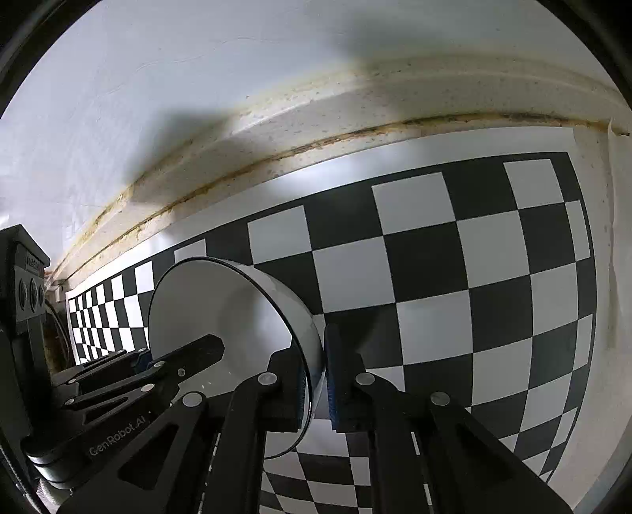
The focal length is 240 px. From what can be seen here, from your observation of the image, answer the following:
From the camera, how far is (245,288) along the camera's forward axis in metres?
0.149

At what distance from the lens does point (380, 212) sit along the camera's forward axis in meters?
0.130

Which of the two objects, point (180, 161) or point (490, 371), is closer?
point (490, 371)

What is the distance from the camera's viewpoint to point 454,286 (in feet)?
0.383

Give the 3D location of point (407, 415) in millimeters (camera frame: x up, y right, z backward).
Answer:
(-47, 29, -62)

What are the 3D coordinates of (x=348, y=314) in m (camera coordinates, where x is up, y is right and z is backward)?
(-0.028, 0.019, -0.138)

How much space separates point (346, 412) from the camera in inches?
2.55

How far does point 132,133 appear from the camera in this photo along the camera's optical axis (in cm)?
9.4

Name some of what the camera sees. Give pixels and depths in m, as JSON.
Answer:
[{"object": "bowl", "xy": [221, 316], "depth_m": 0.153}]

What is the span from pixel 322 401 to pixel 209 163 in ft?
0.580

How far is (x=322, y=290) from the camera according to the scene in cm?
14.3

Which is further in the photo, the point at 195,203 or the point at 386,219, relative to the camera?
the point at 195,203

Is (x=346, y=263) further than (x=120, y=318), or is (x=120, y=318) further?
(x=120, y=318)

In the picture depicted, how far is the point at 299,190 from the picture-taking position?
146mm

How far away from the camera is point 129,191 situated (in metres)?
0.155

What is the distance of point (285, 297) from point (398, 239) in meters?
0.069

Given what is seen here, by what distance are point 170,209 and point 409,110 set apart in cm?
20.7

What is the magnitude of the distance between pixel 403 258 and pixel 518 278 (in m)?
0.073
